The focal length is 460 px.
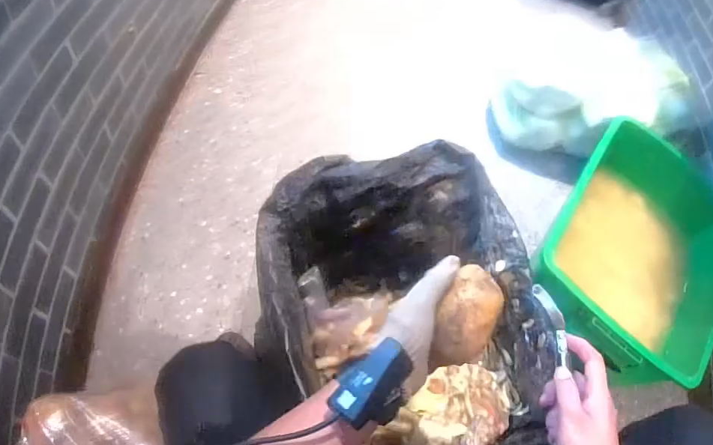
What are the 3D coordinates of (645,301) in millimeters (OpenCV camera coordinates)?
(608, 154, 827)

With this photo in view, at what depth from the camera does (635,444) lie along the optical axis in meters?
0.384

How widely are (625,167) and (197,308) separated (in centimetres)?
98.5

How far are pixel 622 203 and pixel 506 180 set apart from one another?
31.0 centimetres

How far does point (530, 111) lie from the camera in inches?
39.11

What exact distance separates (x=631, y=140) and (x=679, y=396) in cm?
60.5

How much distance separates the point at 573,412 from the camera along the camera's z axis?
0.322 meters

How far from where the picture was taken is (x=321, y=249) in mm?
743

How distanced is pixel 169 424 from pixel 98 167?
62.7 cm

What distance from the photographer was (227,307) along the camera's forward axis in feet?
2.903

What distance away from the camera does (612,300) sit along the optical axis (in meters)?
0.832

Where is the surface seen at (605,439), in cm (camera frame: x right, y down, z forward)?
(19.9, 17.4, 30.3)

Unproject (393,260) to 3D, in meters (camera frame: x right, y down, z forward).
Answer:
(0.069, 0.070, 0.855)

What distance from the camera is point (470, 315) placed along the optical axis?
403 millimetres

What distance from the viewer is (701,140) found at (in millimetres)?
954

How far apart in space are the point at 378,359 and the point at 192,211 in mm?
775

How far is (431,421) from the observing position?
68.4cm
